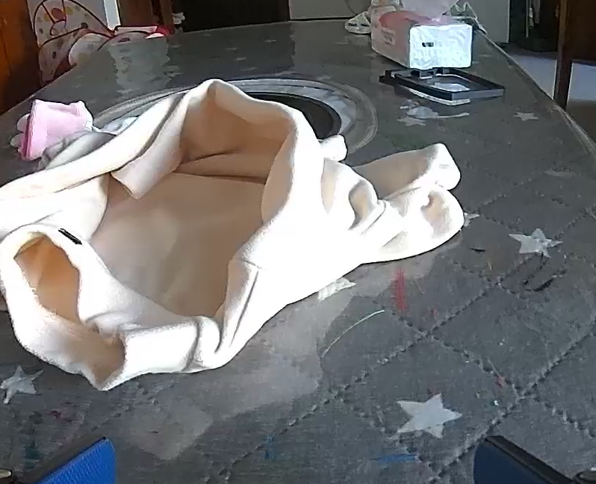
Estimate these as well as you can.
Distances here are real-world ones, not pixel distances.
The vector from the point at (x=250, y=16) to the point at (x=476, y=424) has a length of 179.7 in.
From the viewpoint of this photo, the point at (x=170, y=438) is 7.8 in away.
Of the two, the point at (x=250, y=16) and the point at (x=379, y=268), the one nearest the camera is the point at (x=379, y=268).
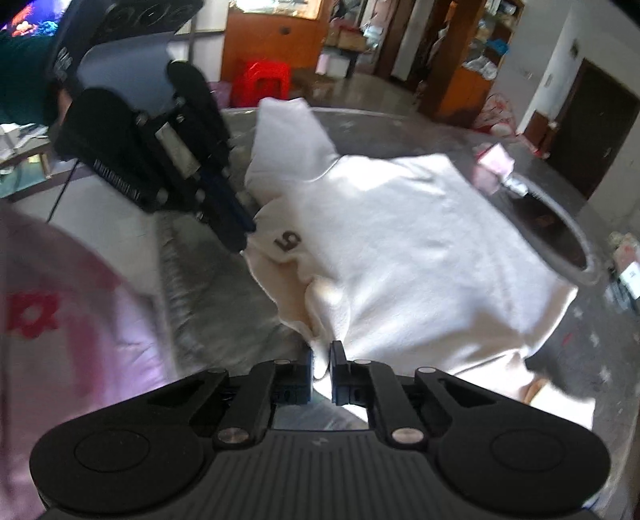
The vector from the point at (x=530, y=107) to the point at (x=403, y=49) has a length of 89.0 in.
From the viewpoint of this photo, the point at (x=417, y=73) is 134.8 in away.
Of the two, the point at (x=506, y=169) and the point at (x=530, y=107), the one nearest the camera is the point at (x=506, y=169).
